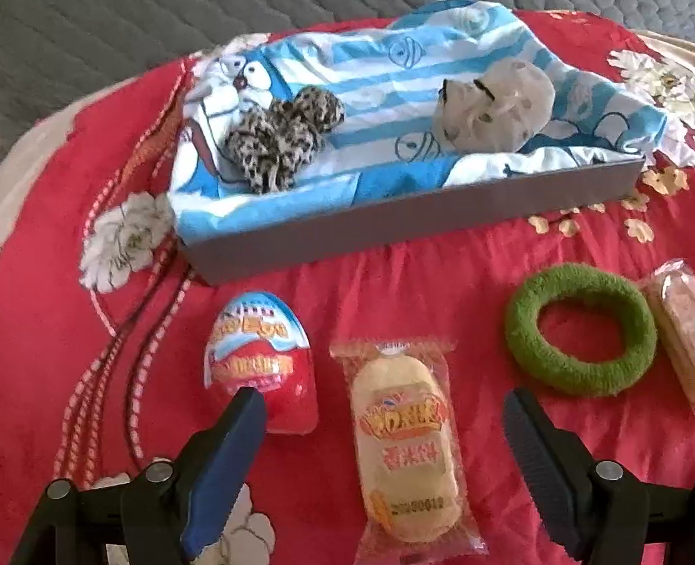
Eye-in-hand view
Checking the leopard scrunchie seen at (282, 137) against the beige scrunchie seen at (493, 109), the farther from the camera turns out to be the leopard scrunchie.
Checking the pink snack packet seen at (693, 340) against the grey tray seen at (412, 224), the farther from the camera turns out to be the grey tray.
Checking the red toy egg seen at (260, 358) against the surface at (388, 35), the farther from the camera turns out to be the surface at (388, 35).
Checking the yellow snack packet seen at (407, 453) against the surface at (478, 280), the farther from the camera turns out to be the surface at (478, 280).
Checking the surface at (214, 112) against the surface at (242, 521), the farther from the camera turns out to be the surface at (214, 112).
